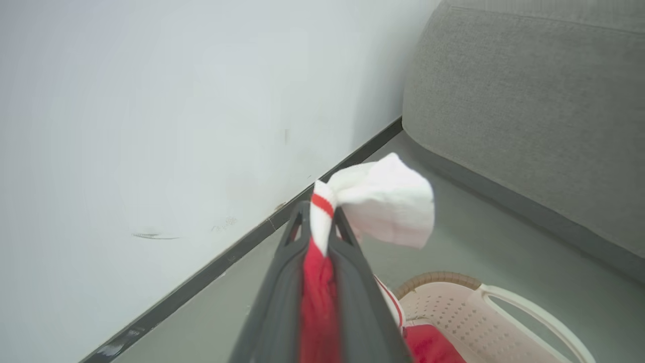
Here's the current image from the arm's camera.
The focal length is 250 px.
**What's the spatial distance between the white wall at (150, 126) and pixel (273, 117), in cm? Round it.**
16 centimetres.

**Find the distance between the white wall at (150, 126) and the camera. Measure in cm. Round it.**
27 centimetres.

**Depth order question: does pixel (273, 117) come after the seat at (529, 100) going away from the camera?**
Yes.

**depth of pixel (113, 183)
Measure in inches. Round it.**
11 inches.

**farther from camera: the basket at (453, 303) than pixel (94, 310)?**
No.

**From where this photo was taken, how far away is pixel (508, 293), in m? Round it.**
0.23 metres.

